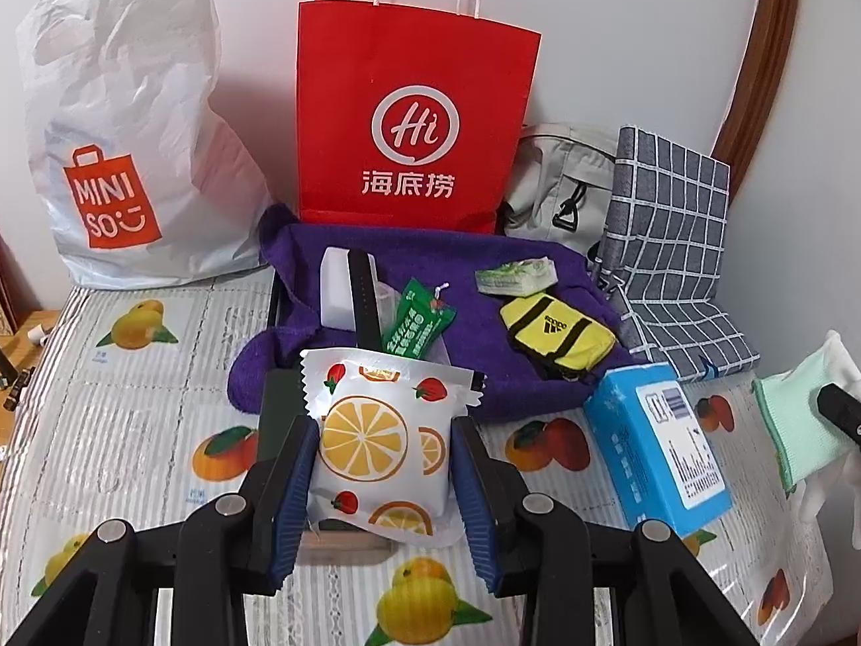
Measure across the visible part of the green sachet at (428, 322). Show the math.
Actual size ≈ 4.9 cm
Edge pixels: (397, 309), (445, 330)
Size in pixels = sqrt((445 - 397)^2 + (330 - 309)^2) = 52 px
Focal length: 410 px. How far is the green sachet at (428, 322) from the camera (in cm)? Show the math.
Depth = focal length * actual size / size in pixels = 410 * 4.9 / 52 = 38.6 cm
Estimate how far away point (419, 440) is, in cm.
11.2
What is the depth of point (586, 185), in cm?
42.2
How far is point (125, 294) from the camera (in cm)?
37.4
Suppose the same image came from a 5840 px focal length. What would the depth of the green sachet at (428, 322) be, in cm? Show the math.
Depth = focal length * actual size / size in pixels = 5840 * 4.9 / 52 = 550.3 cm
